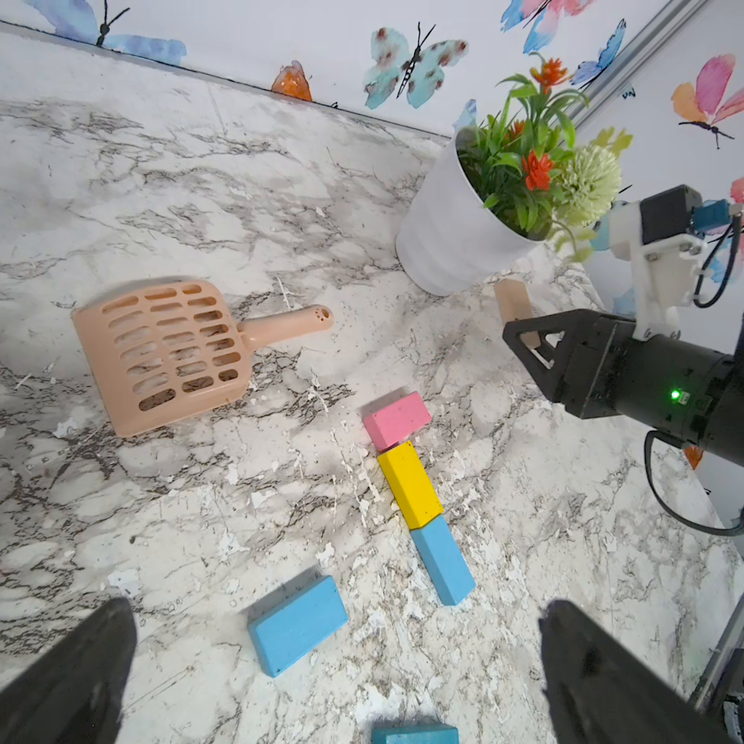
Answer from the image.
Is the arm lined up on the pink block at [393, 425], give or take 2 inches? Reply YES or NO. NO.
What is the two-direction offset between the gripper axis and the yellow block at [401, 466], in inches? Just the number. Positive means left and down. -2.1, 4.8
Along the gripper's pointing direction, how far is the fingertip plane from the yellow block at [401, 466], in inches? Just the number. 8.1
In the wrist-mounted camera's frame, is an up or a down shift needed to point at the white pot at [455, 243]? up
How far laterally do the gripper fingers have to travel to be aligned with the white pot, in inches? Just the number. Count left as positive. -4.4
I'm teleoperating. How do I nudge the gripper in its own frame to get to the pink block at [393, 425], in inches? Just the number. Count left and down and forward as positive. -1.9, 4.0, 9.2
